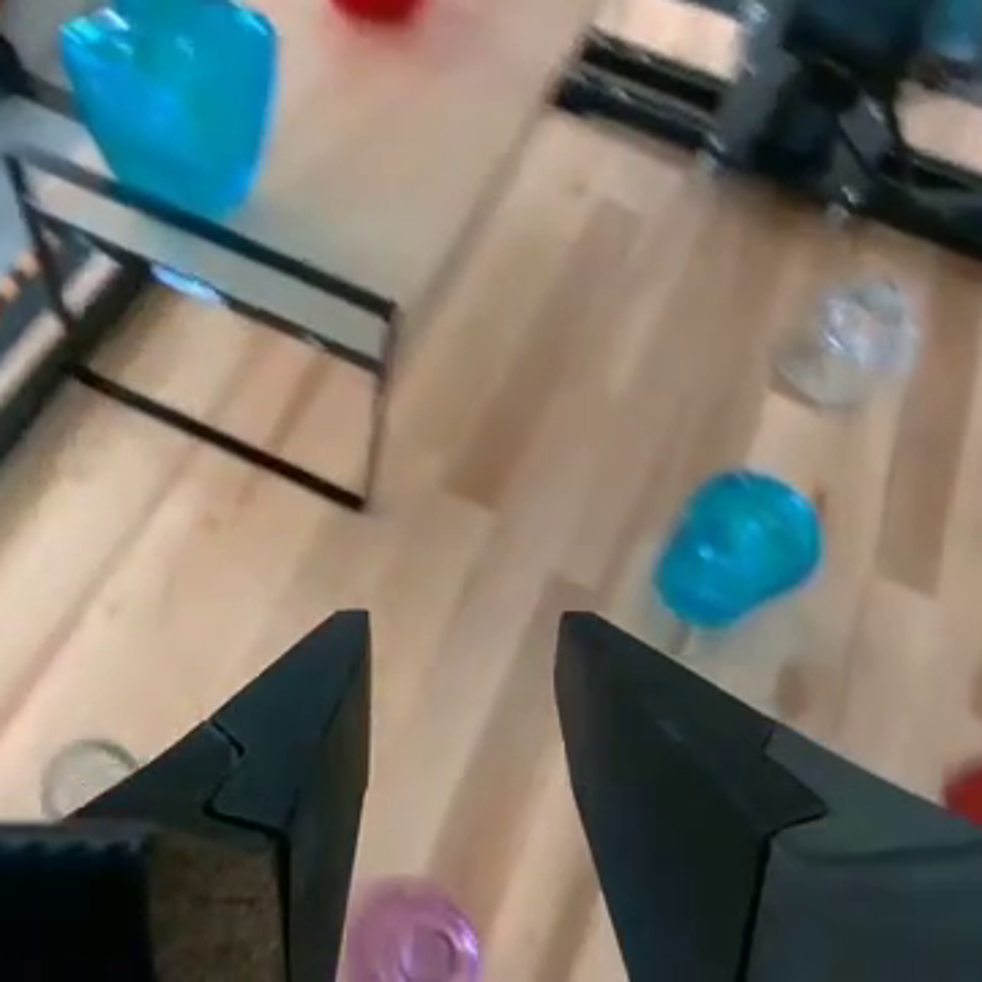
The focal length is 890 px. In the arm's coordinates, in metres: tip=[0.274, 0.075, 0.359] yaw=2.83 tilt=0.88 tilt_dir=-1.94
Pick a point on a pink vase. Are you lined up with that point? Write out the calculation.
Pink vase: at (415, 939)
Spot straight below the gripper: (370, 921)
Offset right in the picture ≈ 0.022 m
Offset up in the picture ≈ -0.009 m
Picture right, in the arm's axes = (cos(yaw), sin(yaw)) = (cos(2.83), sin(2.83)) = (-0.952, 0.307)
Picture up, in the arm's axes = (-sin(yaw), cos(yaw)) = (-0.307, -0.952)
Move = offset right × picture right + offset up × picture up = 0.022 × (-0.952, 0.307) + (-0.009) × (-0.307, -0.952) = (-0.018, 0.015) m
New position = tip + move = (0.274, 0.075) + (-0.018, 0.015) = (0.256, 0.090) m
Length of the move = √((-0.018)² + 0.015²) = 0.023 m
Lined up (within 0.02 m)? 0.023 ≥ 0.02, so no
